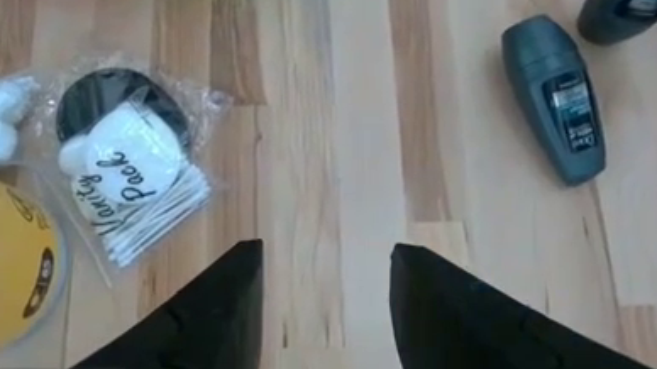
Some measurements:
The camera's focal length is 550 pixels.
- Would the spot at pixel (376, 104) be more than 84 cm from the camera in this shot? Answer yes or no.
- No.
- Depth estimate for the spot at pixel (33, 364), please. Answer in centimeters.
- Roughly 32.9 cm.
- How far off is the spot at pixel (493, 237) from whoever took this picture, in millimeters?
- Roughly 374 mm.
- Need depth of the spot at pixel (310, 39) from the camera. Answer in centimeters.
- Roughly 39.8 cm.
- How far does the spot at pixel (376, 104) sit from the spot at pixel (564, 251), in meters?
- Roughly 0.157 m.
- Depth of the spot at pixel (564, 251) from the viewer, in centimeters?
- Roughly 37.6 cm.
